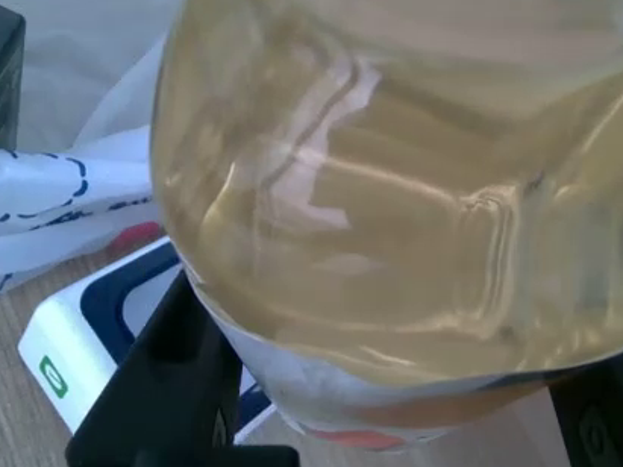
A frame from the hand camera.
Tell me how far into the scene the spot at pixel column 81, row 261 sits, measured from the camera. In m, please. 0.240 metres
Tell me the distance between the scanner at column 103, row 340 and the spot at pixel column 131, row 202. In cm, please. 6.5 centimetres
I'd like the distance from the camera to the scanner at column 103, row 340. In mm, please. 183 millimetres
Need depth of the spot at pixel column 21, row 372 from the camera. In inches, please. 8.3 inches
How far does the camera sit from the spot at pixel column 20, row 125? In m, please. 0.260 metres
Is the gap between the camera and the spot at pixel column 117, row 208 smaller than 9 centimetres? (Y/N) N
